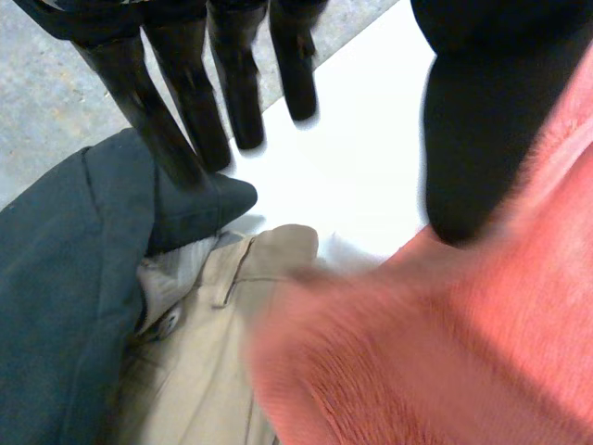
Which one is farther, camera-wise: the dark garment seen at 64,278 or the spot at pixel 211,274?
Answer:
The spot at pixel 211,274 is further away.
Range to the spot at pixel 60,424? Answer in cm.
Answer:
The spot at pixel 60,424 sits about 13.5 centimeters away.
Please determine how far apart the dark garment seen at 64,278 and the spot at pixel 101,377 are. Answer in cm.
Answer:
It comes to 6.0 centimeters.
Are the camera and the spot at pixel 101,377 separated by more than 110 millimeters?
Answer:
Yes
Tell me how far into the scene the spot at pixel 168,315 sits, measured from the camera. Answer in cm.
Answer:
The camera is 21.0 centimeters from the spot at pixel 168,315.
